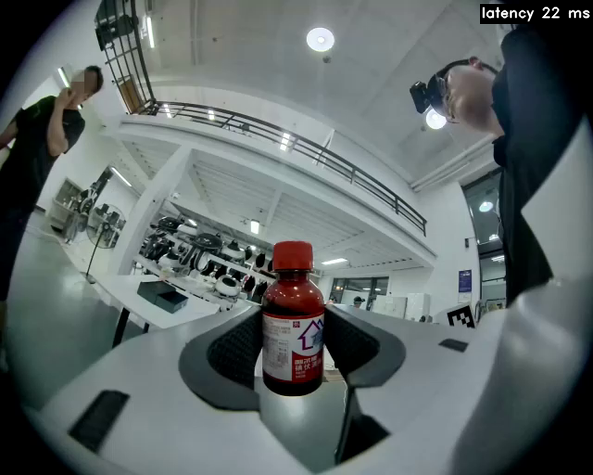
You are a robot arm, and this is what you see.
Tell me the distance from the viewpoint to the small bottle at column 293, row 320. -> 0.3 ft.
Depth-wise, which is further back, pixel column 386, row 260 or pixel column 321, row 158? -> Pixel column 386, row 260.
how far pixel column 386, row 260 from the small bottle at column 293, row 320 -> 15.1 ft.
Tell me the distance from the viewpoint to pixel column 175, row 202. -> 4.7 ft.
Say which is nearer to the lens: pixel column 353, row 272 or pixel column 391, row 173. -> Pixel column 391, row 173.
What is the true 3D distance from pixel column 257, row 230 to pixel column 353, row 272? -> 12.5 ft.
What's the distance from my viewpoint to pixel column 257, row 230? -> 11.4 ft.
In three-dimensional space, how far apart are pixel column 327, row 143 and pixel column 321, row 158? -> 3.4 ft.
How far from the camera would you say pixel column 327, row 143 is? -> 10.1 ft.
